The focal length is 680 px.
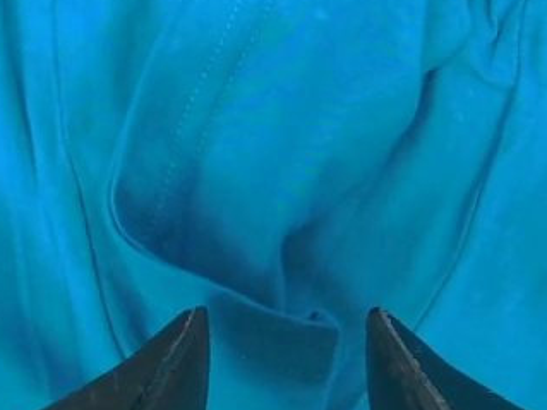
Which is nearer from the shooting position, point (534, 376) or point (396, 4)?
point (396, 4)

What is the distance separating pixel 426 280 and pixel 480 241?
0.061 feet

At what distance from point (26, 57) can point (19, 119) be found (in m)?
0.016

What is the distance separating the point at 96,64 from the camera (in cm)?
17.8

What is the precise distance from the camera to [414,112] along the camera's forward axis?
17.6 cm

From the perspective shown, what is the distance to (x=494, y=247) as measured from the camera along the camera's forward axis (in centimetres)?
18.5

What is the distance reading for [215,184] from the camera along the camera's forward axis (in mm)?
180

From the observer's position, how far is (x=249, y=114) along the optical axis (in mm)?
176

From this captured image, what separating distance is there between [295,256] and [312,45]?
56 millimetres

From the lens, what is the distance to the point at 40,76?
179mm

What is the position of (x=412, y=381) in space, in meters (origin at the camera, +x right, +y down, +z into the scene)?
(0.021, 0.026, 0.099)

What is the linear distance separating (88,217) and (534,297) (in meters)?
0.126

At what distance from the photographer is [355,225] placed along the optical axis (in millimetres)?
185

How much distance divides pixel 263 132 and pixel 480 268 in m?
0.071

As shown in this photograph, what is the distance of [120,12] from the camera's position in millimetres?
177

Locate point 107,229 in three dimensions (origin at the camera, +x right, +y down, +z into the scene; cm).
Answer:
(-4.4, 0.7, 18.2)

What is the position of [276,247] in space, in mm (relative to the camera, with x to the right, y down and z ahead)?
(1, 12, 182)

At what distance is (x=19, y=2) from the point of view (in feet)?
0.580
